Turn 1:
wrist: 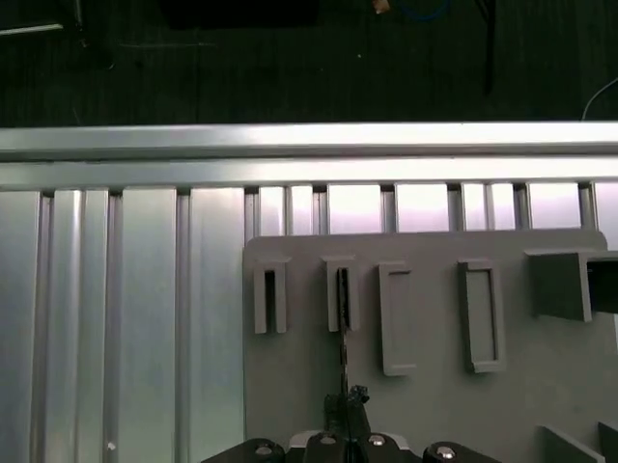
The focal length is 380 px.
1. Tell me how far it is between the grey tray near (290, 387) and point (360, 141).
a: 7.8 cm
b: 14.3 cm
b
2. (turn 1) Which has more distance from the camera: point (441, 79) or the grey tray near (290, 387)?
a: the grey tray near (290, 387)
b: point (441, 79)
b
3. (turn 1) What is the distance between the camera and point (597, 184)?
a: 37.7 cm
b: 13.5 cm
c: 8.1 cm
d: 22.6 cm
d
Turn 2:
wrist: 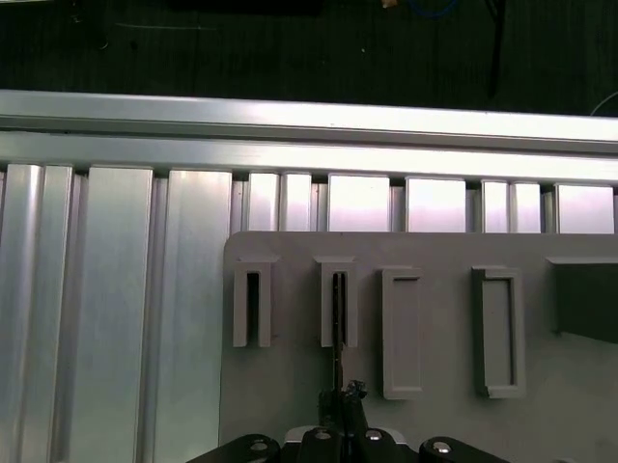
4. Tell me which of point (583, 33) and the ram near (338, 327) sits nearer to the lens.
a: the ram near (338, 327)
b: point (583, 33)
a
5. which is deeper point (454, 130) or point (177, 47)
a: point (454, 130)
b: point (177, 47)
b
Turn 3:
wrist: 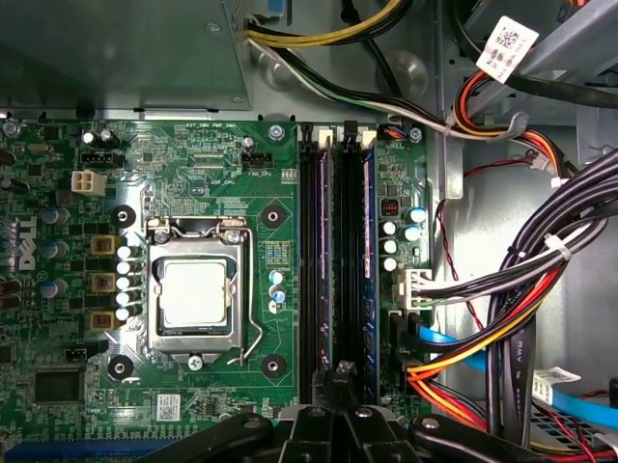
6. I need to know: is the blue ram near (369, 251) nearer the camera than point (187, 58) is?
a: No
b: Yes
a
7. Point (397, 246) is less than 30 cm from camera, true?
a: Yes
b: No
a
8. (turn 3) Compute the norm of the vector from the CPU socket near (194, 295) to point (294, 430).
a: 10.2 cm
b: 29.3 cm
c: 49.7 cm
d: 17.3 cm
a
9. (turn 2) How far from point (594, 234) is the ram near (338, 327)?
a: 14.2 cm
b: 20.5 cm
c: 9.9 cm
a
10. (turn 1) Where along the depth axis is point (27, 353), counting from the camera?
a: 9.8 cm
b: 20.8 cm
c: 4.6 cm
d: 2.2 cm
b
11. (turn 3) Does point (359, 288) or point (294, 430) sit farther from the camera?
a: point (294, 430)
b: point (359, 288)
b
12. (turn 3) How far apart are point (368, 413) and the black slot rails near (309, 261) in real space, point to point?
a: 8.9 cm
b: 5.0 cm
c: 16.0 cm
a
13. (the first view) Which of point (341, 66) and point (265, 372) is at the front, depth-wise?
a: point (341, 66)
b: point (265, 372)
b
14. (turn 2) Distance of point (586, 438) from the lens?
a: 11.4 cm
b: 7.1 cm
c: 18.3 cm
c
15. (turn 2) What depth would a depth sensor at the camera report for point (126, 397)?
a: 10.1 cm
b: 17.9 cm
b
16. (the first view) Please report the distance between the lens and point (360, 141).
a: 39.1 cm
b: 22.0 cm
b
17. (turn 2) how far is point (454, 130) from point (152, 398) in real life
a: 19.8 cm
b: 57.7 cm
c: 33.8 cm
a
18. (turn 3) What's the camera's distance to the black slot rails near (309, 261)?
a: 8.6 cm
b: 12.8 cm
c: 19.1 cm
c
